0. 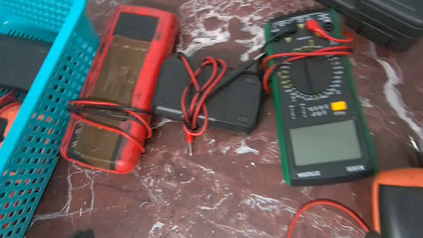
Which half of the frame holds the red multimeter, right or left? left
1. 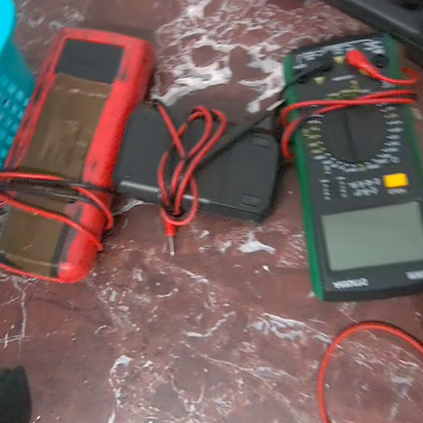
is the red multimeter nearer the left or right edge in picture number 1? left
